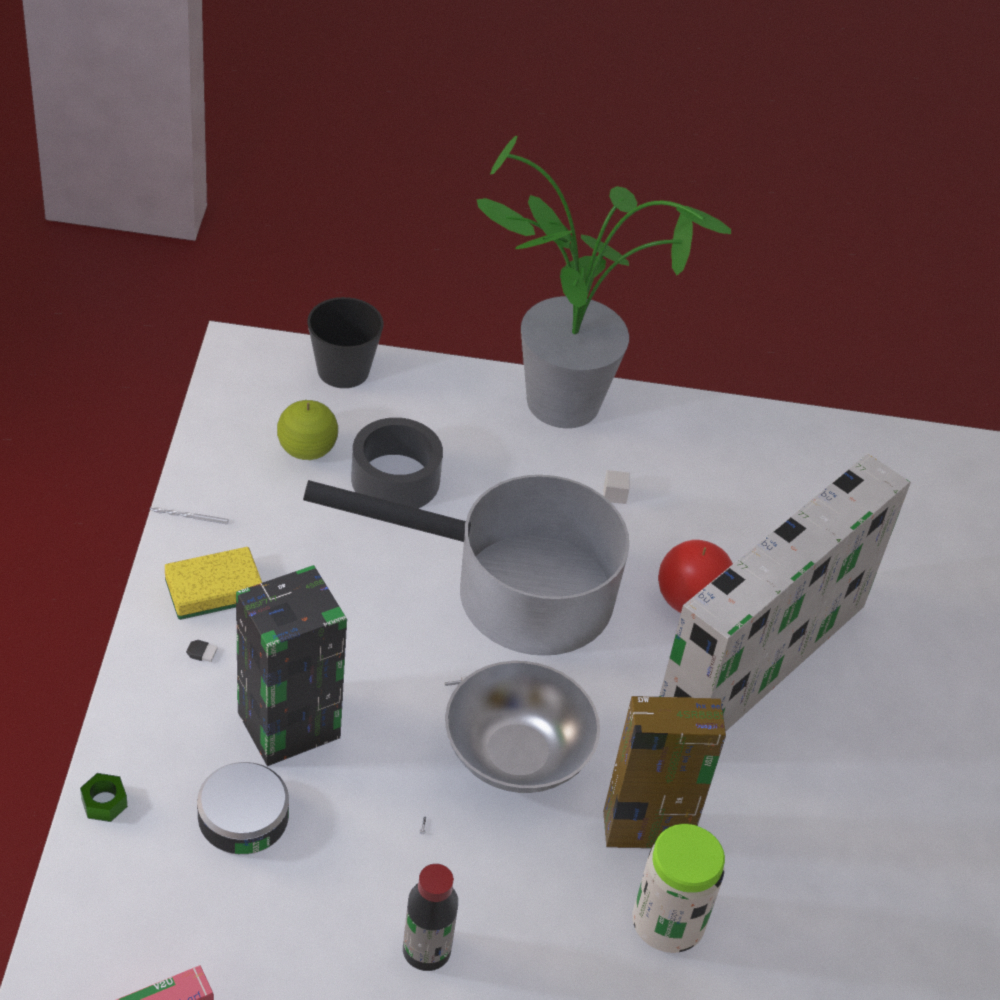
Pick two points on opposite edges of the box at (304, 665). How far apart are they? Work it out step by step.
Actual span: about 10.4 cm
Opposite edges: (237, 666), (344, 665)
Span in pixels = sqrt((344 - 237)^2 + (666 - 665)^2) = 107 px
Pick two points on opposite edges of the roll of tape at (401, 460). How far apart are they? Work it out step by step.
Actual span: about 9.9 cm
Opposite edges: (353, 448), (440, 470)
Span in pixels = sqrt((440 - 353)^2 + (470 - 448)^2) = 90 px
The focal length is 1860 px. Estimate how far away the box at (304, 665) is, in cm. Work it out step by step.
Distance = focal length * actual span / span in pixels = 1860 * 10.4 / 107 = 180.8 cm
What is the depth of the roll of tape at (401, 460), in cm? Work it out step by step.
Distance = focal length * actual span / span in pixels = 1860 * 9.9 / 90 = 204.6 cm
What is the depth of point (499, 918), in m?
1.711
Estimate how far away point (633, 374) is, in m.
3.274
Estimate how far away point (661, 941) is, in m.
1.686
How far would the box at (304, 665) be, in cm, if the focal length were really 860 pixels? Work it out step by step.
Distance = focal length * actual span / span in pixels = 860 * 10.4 / 107 = 83.6 cm
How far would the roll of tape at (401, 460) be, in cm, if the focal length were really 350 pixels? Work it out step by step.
Distance = focal length * actual span / span in pixels = 350 * 9.9 / 90 = 38.5 cm
